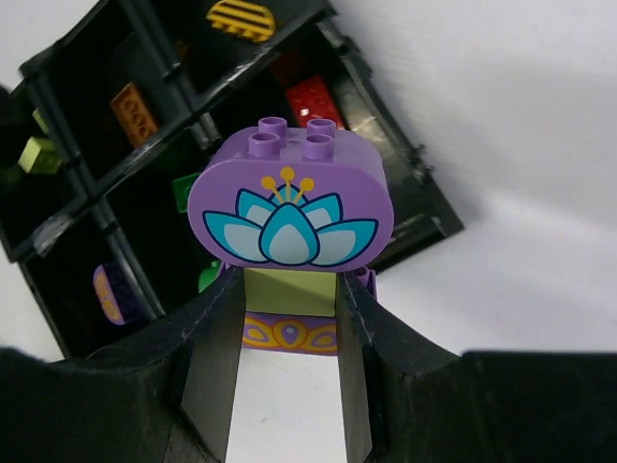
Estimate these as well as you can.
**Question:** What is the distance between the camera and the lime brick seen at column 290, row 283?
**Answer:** roughly 0.139 m

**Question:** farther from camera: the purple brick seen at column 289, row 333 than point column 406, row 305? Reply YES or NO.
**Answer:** NO

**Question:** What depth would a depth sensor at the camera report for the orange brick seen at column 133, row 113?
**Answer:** roughly 0.402 m

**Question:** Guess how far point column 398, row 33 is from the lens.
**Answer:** roughly 0.332 m

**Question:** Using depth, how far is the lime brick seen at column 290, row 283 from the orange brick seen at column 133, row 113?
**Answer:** roughly 0.337 m

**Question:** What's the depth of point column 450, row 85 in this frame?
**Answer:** roughly 0.324 m

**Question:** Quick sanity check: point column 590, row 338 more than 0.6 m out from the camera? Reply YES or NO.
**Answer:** NO

